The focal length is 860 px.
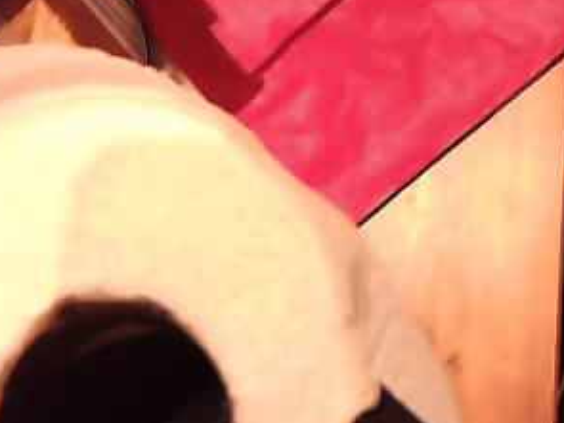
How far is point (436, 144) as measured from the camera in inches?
13.03

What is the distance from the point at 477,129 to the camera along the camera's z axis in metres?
0.33

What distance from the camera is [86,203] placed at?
0.10m

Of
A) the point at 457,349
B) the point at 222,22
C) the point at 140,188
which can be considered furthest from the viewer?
the point at 222,22

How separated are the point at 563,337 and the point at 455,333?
1.50 inches

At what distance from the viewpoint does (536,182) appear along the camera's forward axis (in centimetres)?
32.3

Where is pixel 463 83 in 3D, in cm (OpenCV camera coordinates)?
(7.0, -5.0, 33.6)

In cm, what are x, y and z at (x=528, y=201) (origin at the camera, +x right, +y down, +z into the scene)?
(9.1, -0.4, 32.2)

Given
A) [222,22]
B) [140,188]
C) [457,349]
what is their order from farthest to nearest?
[222,22], [457,349], [140,188]

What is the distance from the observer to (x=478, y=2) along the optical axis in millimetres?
344

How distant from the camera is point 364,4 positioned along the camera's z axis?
1.153 ft

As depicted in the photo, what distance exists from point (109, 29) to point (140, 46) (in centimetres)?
1.7

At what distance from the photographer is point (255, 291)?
105 millimetres

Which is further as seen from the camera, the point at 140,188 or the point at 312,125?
the point at 312,125

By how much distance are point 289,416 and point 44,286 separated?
0.03 meters

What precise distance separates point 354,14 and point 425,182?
0.08 metres

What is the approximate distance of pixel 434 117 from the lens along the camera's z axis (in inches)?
13.14

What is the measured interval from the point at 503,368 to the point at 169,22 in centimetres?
19.3

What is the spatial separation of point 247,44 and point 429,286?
12.3 cm

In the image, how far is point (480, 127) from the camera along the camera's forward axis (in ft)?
1.09

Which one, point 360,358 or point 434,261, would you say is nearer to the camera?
point 360,358

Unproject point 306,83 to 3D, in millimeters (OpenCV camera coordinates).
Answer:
(10, -51, 346)
